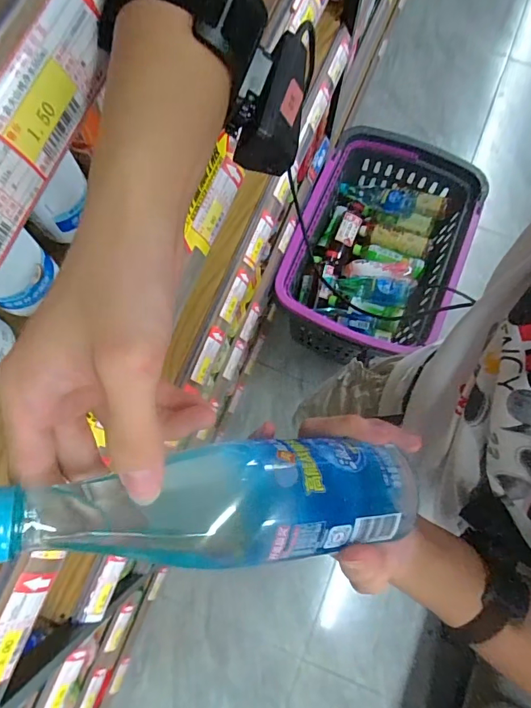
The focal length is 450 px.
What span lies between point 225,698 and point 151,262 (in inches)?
61.19

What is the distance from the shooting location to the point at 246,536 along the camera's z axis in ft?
0.732

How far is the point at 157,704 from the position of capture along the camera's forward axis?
1.314 m

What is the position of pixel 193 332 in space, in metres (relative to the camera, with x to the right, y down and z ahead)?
(-0.121, -0.035, 0.751)

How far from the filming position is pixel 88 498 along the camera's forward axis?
204 millimetres

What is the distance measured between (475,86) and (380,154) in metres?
0.886

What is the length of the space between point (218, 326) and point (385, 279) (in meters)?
0.647

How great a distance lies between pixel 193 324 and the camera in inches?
29.72

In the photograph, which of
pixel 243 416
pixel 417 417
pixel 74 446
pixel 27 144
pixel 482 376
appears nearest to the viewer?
pixel 27 144

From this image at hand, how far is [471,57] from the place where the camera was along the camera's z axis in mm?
1785

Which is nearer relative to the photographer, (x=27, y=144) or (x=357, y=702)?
(x=27, y=144)

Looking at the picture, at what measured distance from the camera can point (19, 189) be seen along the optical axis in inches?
7.82

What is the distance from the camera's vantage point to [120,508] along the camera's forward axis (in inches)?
8.23

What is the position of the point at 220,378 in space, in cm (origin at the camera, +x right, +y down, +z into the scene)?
(-10.6, 5.7, 105.1)

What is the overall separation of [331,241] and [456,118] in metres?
1.072

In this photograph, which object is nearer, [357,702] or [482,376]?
[482,376]

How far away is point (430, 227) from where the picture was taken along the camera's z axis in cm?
133.2

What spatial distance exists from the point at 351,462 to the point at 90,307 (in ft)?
0.524

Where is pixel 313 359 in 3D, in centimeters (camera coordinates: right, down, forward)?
(16.7, 2.2, 158.4)

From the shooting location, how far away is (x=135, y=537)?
0.684 feet

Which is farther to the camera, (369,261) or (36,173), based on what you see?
(369,261)

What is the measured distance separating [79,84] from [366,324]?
3.530 feet

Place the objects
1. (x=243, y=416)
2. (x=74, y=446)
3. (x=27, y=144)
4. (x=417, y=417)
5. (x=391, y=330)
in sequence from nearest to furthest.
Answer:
(x=27, y=144)
(x=74, y=446)
(x=417, y=417)
(x=391, y=330)
(x=243, y=416)
